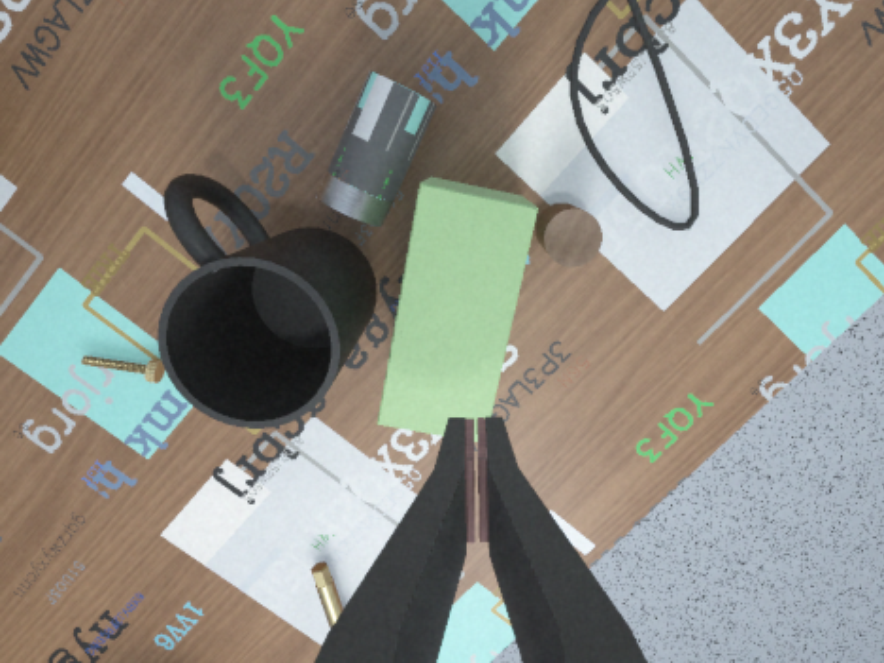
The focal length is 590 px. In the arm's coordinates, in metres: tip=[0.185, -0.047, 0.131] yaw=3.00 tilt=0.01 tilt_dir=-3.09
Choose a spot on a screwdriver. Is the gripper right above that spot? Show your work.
Screwdriver: pixel (327, 592)
Spot straight below the gripper: (472, 336)
Gap right in the image ~ -0.082 m
Gap up in the image ~ -0.165 m
Image right, in the arm's axes = (cos(yaw), sin(yaw)) = (cos(3.00), sin(3.00)) = (-0.990, 0.141)
Image up, in the arm's axes = (-sin(yaw), cos(yaw)) = (-0.141, -0.990)
Move = gap right * image right + gap up * image up = -0.082 * (-0.990, 0.141) + (-0.165) * (-0.141, -0.990) = (0.104, 0.152) m
New position = tip + move = (0.185, -0.047) + (0.104, 0.152) = (0.289, 0.105) m
Distance to move = sqrt(0.104**2 + 0.152**2) = 0.184 m
Lined up (within 0.02 m)? 0.184 >= 0.02, so no
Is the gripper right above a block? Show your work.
Block: pixel (456, 305)
Spot straight below the gripper: (472, 336)
Gap right in the image ~ -0.006 m
Gap up in the image ~ 0.013 m
Image right, in the arm's axes = (cos(yaw), sin(yaw)) = (cos(3.00), sin(3.00)) = (-0.990, 0.141)
Image up, in the arm's axes = (-sin(yaw), cos(yaw)) = (-0.141, -0.990)
Move = gap right * image right + gap up * image up = -0.006 * (-0.990, 0.141) + 0.013 * (-0.141, -0.990) = (0.004, -0.014) m
New position = tip + move = (0.185, -0.047) + (0.004, -0.014) = (0.189, -0.061) m
Distance to move = sqrt(0.004**2 + (-0.014)**2) = 0.015 m
Lined up (within 0.02 m)? 0.015 < 0.02, so yes
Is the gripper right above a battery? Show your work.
Battery: pixel (376, 150)
Spot straight below the gripper: (472, 336)
Gap right in the image ~ -0.041 m
Gap up in the image ~ 0.073 m
Image right, in the arm's axes = (cos(yaw), sin(yaw)) = (cos(3.00), sin(3.00)) = (-0.990, 0.141)
Image up, in the arm's axes = (-sin(yaw), cos(yaw)) = (-0.141, -0.990)
Move = gap right * image right + gap up * image up = -0.041 * (-0.990, 0.141) + 0.073 * (-0.141, -0.990) = (0.030, -0.078) m
New position = tip + move = (0.185, -0.047) + (0.030, -0.078) = (0.215, -0.125) m
Distance to move = sqrt(0.030**2 + (-0.078)**2) = 0.084 m
Lined up (within 0.02 m)? 0.084 >= 0.02, so no
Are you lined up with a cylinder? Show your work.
Cylinder: pixel (569, 235)
Spot straight below the gripper: (472, 336)
Gap right in the image ~ 0.043 m
Gap up in the image ~ 0.035 m
Image right, in the arm's axes = (cos(yaw), sin(yaw)) = (cos(3.00), sin(3.00)) = (-0.990, 0.141)
Image up, in the arm's axes = (-sin(yaw), cos(yaw)) = (-0.141, -0.990)
Move = gap right * image right + gap up * image up = 0.043 * (-0.990, 0.141) + 0.035 * (-0.141, -0.990) = (-0.048, -0.029) m
New position = tip + move = (0.185, -0.047) + (-0.048, -0.029) = (0.137, -0.076) m
Distance to move = sqrt((-0.048)**2 + (-0.029)**2) = 0.056 m
Lined up (within 0.02 m)? 0.056 >= 0.02, so no
